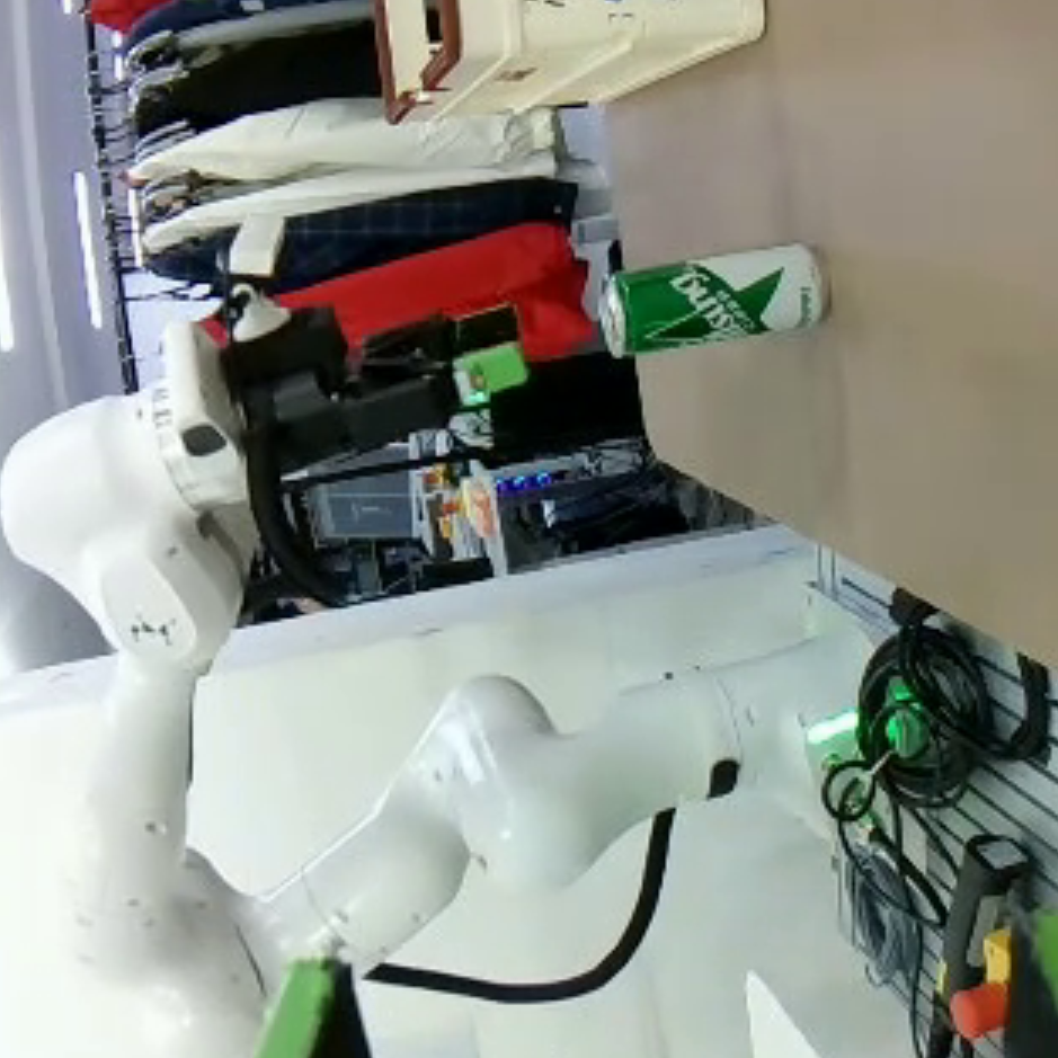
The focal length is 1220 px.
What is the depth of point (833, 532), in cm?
80.4
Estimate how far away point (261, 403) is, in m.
0.65
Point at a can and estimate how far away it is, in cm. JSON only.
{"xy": [755, 292], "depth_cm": 71.0}
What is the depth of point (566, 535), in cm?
399.6
